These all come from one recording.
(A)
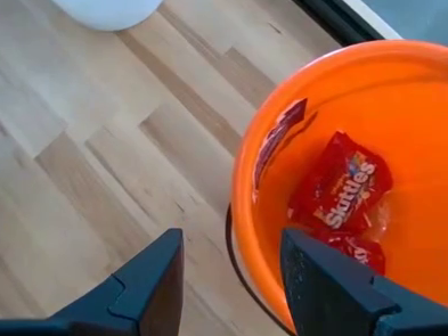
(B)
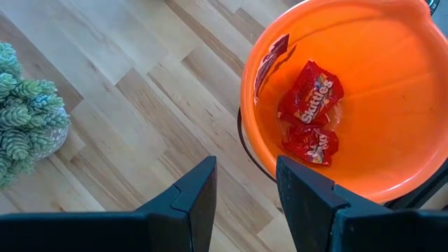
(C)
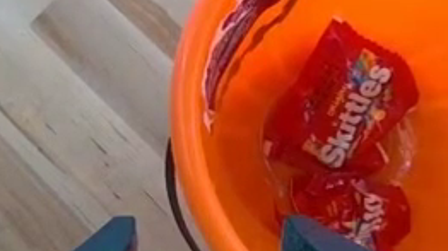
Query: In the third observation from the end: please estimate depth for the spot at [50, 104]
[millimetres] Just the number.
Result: 335
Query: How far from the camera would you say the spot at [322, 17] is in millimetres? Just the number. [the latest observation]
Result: 289
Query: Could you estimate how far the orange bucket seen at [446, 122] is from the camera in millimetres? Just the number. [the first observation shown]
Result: 229
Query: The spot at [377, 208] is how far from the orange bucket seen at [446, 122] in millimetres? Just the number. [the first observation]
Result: 95
